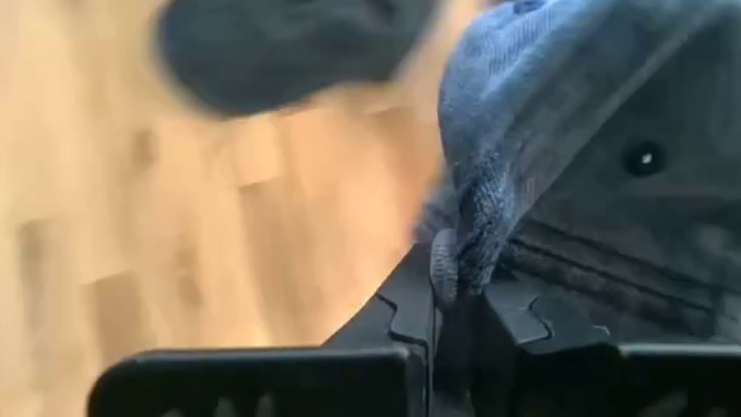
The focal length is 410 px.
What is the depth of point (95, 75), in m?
0.360
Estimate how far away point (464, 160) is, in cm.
8.9
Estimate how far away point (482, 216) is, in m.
0.085
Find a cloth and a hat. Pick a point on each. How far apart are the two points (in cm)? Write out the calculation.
Cloth: pixel (626, 204), depth ≈ 12.4 cm
Hat: pixel (281, 27), depth ≈ 30.9 cm
Difference in the image plane ≈ 20.5 cm
Depth difference = 30.9 − 12.4 = 18.5 cm
Total distance = √(difference in the image plane² + depth difference²) = √(20.5² + 18.5²) = 27.6 cm
